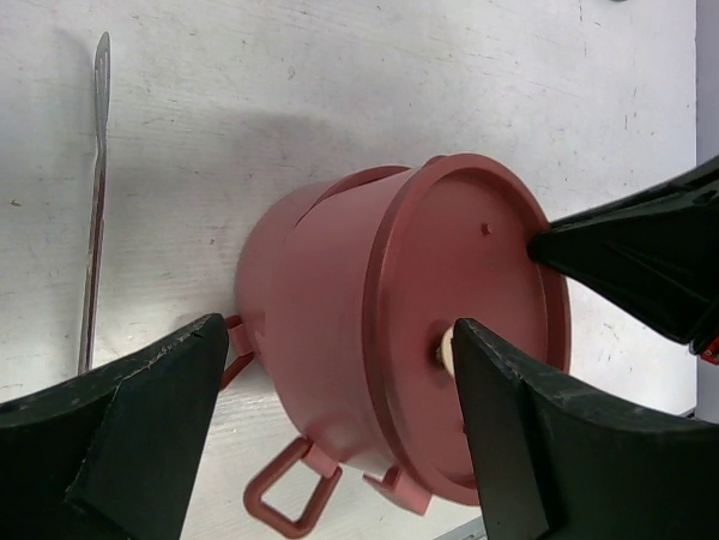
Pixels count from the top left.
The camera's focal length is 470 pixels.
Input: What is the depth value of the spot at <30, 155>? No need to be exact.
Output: 221mm
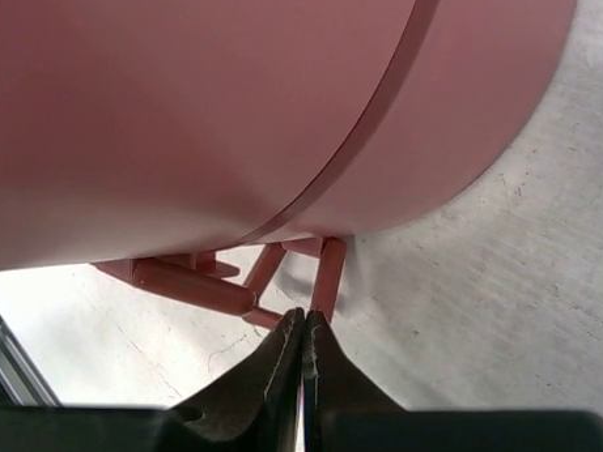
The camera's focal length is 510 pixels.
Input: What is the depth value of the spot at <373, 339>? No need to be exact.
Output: 171mm
